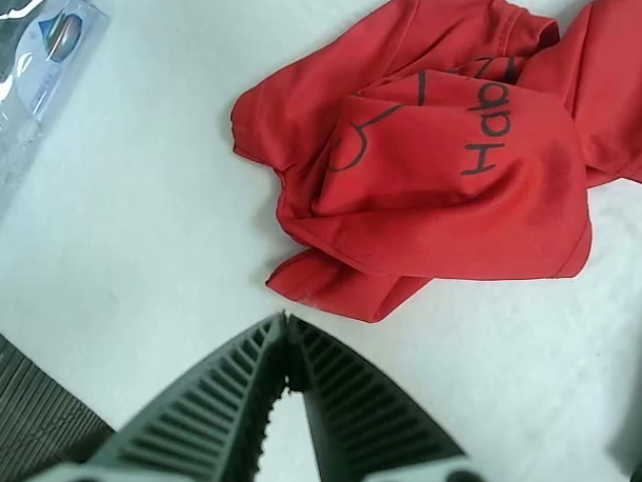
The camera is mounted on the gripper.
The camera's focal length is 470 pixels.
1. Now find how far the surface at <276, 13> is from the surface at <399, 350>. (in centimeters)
20.7 cm.
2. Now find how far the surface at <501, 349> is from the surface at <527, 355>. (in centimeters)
1.3 cm.
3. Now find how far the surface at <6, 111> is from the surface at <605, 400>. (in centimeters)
37.8 cm.
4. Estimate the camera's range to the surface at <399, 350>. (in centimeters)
26.8 cm.
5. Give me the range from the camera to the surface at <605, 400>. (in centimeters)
24.8 cm.
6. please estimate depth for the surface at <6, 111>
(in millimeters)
288 mm.
